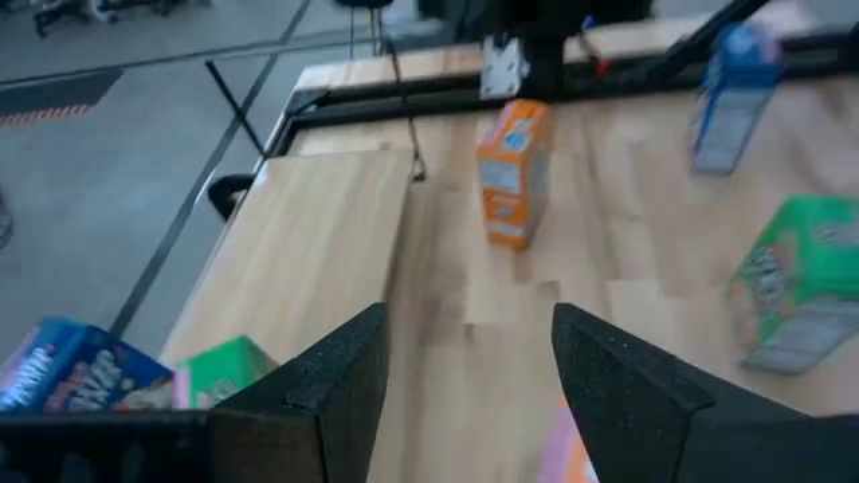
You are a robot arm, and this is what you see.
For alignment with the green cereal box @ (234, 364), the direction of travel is left.
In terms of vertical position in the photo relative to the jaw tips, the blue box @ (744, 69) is further up.
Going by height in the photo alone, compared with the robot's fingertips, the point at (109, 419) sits lower.
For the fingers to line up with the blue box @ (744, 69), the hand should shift 0.258 metres to the right.
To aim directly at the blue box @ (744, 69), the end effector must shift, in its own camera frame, up.
